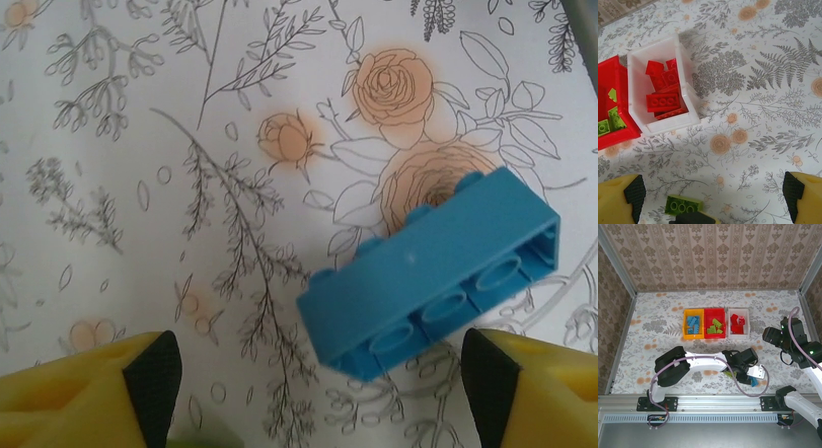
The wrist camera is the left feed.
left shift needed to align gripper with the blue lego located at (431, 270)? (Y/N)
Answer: N.
